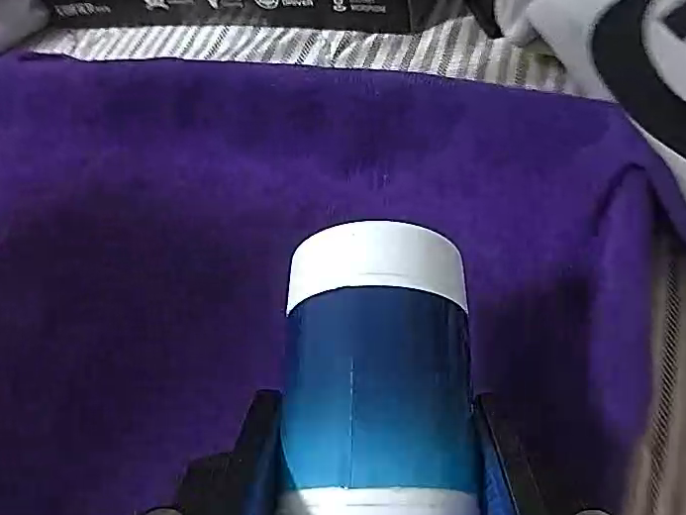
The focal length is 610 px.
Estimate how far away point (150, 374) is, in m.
0.178
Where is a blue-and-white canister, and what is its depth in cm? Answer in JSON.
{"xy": [379, 507], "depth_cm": 8.4}
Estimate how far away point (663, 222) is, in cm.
16.6
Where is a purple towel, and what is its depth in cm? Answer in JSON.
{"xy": [39, 315], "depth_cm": 19.5}
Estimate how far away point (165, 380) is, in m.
0.177
